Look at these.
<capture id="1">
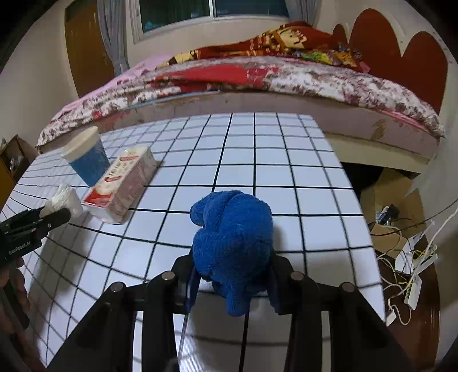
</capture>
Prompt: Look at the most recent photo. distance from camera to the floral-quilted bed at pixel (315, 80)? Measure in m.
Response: approx. 0.324m

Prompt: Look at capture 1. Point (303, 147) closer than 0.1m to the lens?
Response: no

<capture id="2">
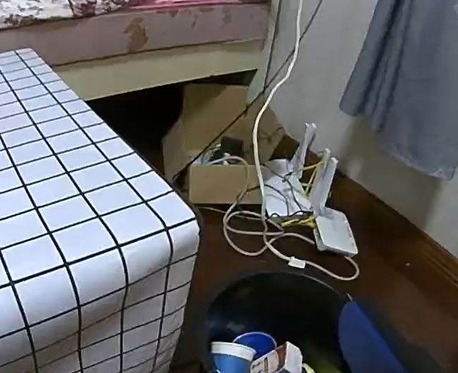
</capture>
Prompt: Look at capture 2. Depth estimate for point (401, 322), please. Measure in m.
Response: approx. 0.877m

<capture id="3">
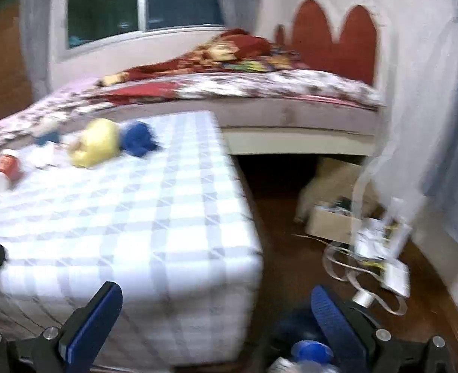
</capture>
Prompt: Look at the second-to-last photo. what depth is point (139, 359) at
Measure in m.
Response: approx. 0.446m

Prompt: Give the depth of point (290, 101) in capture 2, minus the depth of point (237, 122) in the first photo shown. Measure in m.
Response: 0.963m

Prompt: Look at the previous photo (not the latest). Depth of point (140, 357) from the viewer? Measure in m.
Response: approx. 0.444m

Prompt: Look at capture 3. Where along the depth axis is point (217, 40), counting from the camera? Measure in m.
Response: approx. 1.524m

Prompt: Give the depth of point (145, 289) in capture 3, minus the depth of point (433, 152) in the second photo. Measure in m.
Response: -0.602m

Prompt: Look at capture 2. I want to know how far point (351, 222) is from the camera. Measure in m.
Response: approx. 1.149m

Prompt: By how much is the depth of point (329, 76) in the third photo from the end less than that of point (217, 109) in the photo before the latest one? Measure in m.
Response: 0.912m

